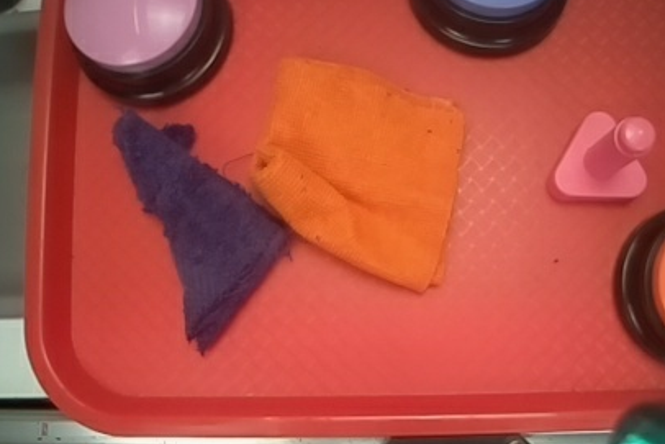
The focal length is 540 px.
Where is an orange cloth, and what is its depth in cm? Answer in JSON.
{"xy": [361, 171], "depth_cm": 27.2}
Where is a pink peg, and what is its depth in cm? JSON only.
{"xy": [605, 161], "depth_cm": 26.5}
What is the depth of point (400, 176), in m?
0.27
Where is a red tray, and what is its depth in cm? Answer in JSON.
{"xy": [407, 362], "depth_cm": 28.7}
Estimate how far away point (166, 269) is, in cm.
28.6
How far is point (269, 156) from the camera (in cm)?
26.4
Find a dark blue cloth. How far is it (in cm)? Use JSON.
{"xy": [200, 226], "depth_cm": 28.1}
